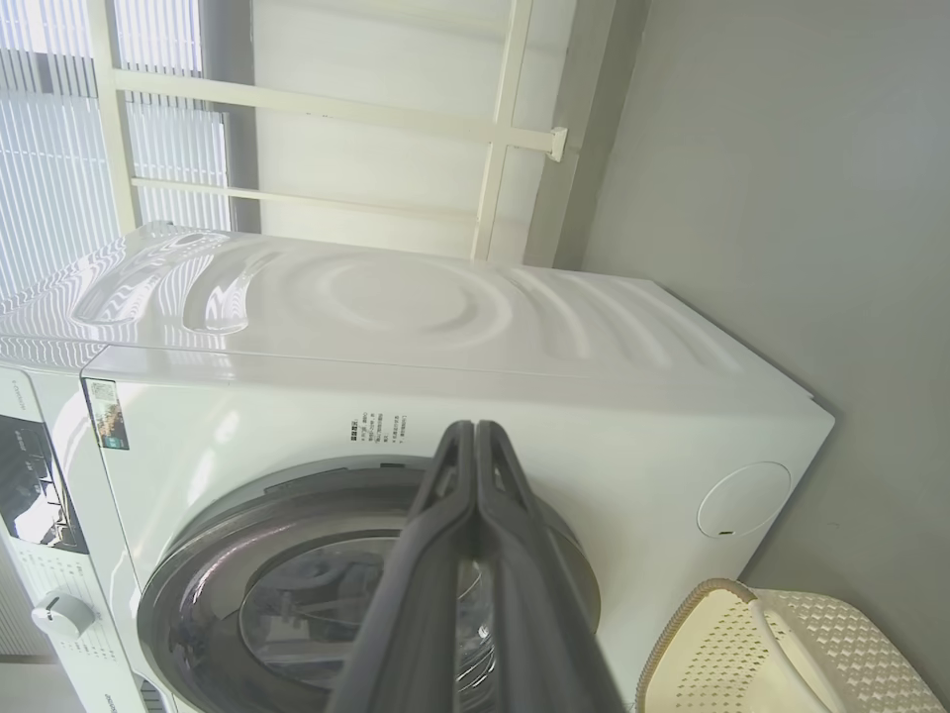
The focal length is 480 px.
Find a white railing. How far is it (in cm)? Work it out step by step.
Pixel: (496, 132)
Edge pixels: (102, 129), (565, 129)
Size in pixels = 565 - 102 = 463 px
True size ≈ 93.5 cm
Distance from the camera = focal length × true size / size in pixels = 480 × 93.5 / 463 = 96.9 cm
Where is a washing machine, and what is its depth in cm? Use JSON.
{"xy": [206, 397], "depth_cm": 35.2}
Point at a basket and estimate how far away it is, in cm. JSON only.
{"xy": [830, 666], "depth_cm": 34.3}
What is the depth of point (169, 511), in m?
0.396
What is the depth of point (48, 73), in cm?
96.0
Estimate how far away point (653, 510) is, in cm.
46.4
